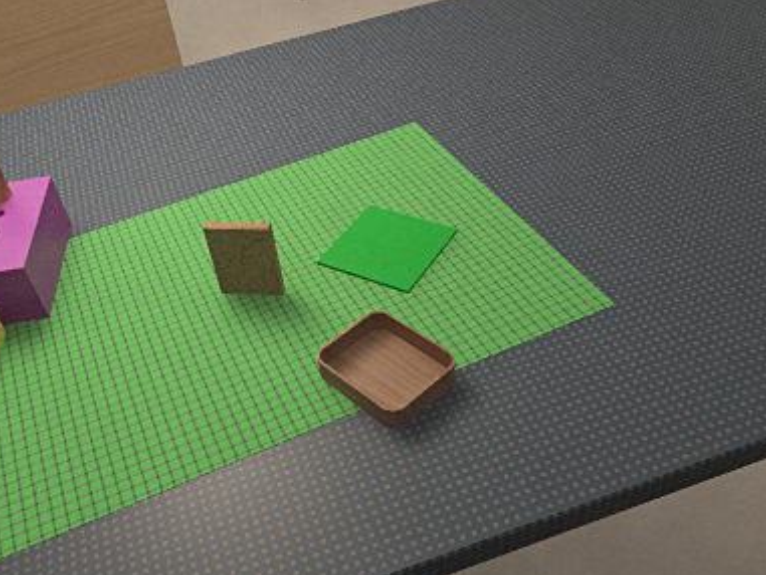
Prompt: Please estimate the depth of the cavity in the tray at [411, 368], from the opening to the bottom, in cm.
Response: 1.9

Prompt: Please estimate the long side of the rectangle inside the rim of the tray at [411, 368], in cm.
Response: 8.9

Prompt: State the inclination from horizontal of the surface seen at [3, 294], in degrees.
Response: 90

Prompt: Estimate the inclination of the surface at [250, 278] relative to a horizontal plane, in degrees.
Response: 90

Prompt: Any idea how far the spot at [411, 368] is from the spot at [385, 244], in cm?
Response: 16.2

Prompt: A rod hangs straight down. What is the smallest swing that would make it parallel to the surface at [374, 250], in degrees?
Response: 90

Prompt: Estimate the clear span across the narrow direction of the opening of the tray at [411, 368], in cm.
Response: 7.2

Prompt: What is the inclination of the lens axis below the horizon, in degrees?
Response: 41

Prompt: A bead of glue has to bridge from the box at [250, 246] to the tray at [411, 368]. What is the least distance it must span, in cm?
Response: 9.3

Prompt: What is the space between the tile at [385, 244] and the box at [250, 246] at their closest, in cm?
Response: 4.3

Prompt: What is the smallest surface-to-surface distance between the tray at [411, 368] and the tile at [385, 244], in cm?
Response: 4.7

